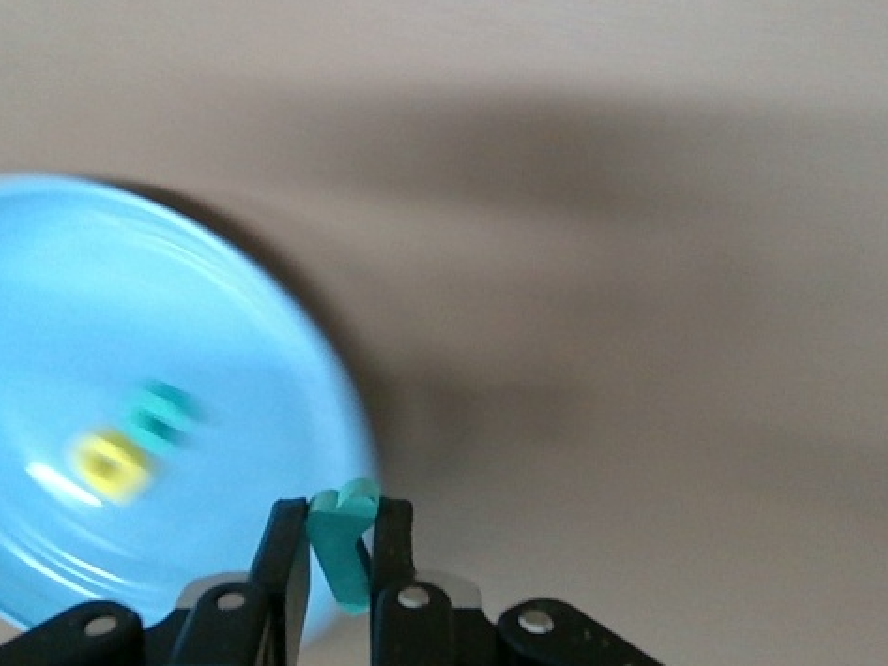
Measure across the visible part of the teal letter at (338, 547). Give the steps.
Physical size: about 2.3 cm
Edges: (334, 597), (345, 485)
Size in the image = sqrt((345 - 334)^2 + (597 - 485)^2) = 113 px
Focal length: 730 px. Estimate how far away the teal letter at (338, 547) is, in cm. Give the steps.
Depth = focal length * physical size / size in the image = 730 * 2.3 / 113 = 14.9 cm
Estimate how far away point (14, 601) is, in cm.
28.6
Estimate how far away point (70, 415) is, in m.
0.271
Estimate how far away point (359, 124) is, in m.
0.221
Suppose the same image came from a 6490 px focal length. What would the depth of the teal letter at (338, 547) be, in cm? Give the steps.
Depth = focal length * physical size / size in the image = 6490 * 2.3 / 113 = 132.1 cm
